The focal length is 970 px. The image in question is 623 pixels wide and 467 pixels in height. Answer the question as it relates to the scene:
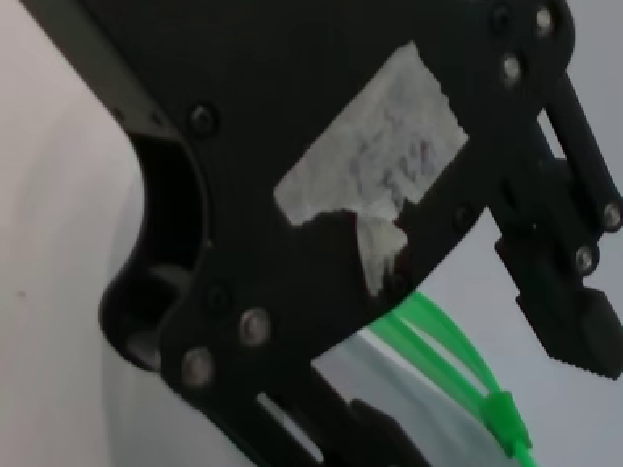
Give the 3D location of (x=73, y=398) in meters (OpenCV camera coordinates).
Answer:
(-0.080, 0.056, 0.336)

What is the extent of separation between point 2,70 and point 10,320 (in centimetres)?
11.9

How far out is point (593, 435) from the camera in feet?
1.34

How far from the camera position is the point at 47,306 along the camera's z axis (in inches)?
13.86

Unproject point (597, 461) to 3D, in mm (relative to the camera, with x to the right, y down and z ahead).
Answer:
(122, 97, 408)

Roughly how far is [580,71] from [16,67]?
0.23 meters

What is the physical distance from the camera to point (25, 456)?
312 mm

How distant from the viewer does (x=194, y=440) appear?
358mm

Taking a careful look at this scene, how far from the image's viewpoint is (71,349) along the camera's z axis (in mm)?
348

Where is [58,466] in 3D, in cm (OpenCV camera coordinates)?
(-8.1, 7.5, 31.8)

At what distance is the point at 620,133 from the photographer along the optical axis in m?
0.41

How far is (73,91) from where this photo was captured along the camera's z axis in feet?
1.40

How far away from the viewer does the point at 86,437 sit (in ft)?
1.08

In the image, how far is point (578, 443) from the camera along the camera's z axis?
414mm
